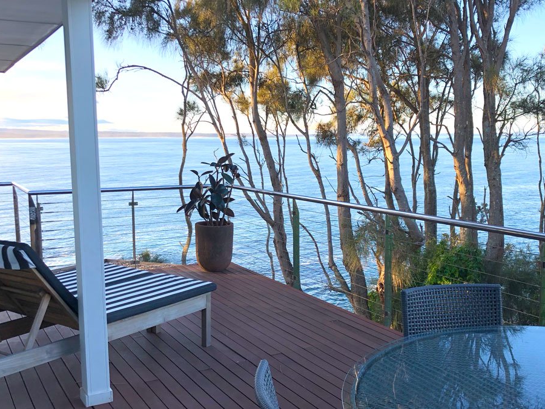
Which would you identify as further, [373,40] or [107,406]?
[373,40]

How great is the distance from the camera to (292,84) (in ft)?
41.1

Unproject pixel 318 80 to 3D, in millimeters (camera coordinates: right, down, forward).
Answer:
(989, -2633, 11784)

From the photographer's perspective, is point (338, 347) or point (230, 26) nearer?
point (338, 347)

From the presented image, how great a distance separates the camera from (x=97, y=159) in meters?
2.50

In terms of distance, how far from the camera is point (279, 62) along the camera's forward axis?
37.7ft

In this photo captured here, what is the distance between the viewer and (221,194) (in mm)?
5181

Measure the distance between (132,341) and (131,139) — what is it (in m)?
49.5

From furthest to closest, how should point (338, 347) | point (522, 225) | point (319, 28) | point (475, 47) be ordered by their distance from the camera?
point (522, 225)
point (475, 47)
point (319, 28)
point (338, 347)

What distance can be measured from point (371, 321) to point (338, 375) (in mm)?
989

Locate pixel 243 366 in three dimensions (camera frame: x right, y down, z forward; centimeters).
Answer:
(-16, 90, 309)

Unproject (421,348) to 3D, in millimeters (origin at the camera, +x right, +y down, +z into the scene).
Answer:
(493, 474, 1812)

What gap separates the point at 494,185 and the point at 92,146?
10678 mm

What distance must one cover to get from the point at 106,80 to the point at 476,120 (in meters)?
11.3

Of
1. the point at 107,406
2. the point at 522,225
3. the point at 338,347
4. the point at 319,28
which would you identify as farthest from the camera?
the point at 522,225

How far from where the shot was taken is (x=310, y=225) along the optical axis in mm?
19994

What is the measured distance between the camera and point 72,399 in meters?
2.71

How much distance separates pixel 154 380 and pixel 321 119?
37.8 ft

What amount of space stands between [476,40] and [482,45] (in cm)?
34

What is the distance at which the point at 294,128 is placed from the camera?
14122 millimetres

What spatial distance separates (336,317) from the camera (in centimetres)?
393

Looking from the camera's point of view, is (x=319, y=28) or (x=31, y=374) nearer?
(x=31, y=374)

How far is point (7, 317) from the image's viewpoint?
13.4 feet
